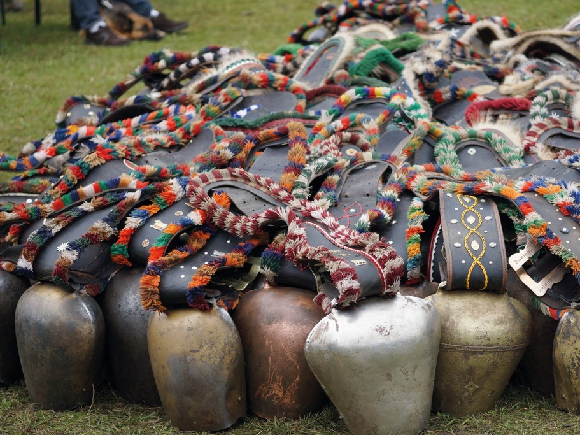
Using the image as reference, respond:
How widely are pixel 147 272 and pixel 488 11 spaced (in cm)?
826

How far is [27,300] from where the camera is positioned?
97.4 inches

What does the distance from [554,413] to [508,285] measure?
0.40m

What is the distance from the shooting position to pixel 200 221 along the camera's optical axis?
2.47 meters

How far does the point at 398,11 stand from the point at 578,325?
3.60 m

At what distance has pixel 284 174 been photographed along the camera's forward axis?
276 centimetres

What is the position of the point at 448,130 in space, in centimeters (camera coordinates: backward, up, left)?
(-310, 35, -63)

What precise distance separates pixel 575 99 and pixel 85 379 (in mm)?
2440

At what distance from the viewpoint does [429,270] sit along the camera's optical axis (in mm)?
2445

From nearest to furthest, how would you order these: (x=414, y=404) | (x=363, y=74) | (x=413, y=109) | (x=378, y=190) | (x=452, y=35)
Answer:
(x=414, y=404)
(x=378, y=190)
(x=413, y=109)
(x=363, y=74)
(x=452, y=35)

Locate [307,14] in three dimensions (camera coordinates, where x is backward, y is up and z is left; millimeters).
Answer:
(-10396, 2671, -236)

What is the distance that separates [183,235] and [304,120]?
1.01 m

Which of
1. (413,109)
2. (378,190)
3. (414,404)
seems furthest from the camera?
(413,109)

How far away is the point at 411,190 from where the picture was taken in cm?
262

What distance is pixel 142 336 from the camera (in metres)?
2.46

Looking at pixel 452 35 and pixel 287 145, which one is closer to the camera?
pixel 287 145

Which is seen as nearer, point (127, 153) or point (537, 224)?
point (537, 224)

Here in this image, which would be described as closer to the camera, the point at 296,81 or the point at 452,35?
the point at 296,81

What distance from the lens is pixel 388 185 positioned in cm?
264

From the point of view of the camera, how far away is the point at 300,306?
2347 millimetres

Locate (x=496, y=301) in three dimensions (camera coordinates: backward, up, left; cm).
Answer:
(-229, -25, -61)

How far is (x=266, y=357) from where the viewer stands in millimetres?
2317

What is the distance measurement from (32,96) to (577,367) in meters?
5.56
